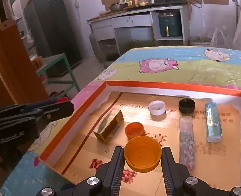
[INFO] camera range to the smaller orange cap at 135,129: 23.9 centimeters.
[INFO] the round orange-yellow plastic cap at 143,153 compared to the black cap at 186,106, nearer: The round orange-yellow plastic cap.
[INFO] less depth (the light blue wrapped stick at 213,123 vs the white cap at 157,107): The light blue wrapped stick.
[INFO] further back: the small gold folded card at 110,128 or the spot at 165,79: The spot at 165,79.
